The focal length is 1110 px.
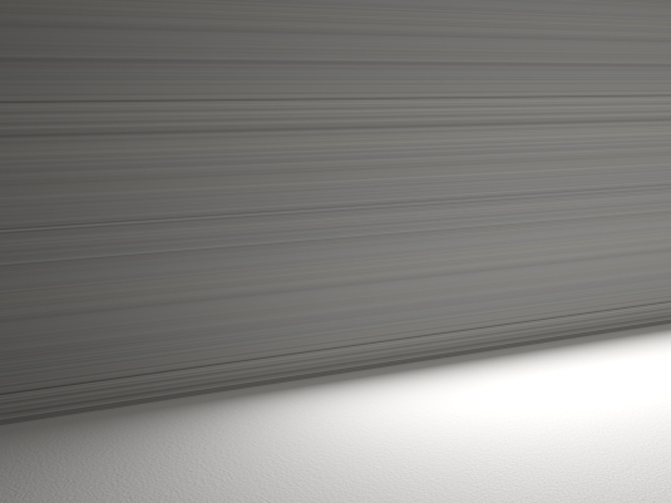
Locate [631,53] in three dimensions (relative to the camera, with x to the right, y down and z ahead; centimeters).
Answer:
(118, -79, 430)

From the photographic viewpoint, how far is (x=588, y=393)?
3655 millimetres

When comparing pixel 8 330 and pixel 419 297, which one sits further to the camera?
pixel 419 297

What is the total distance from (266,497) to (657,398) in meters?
1.44

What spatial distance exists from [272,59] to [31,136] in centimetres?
80

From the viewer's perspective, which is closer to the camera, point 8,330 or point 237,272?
point 8,330

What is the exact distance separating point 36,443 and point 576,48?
7.84 feet

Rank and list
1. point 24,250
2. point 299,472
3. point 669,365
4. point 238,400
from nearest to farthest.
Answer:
point 299,472 → point 24,250 → point 238,400 → point 669,365

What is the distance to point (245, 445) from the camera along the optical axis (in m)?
3.22

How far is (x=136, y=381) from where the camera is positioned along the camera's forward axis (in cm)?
361

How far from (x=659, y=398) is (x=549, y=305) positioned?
0.80 meters

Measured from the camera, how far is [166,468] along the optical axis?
3.06 m

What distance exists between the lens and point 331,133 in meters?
3.78

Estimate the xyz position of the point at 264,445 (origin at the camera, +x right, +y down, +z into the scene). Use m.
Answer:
(-0.20, 0.55, 3.22)

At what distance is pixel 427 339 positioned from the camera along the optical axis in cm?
408

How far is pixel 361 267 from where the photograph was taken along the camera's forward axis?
3908 millimetres

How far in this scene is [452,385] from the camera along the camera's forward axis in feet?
12.4

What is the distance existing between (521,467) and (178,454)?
951mm

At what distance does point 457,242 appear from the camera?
4.07 metres

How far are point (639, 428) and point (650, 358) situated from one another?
83cm

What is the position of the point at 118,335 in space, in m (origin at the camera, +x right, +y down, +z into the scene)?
(-0.68, 0.26, 3.56)

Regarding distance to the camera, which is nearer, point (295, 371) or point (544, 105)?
point (295, 371)

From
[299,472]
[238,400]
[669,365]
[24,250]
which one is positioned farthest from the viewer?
[669,365]
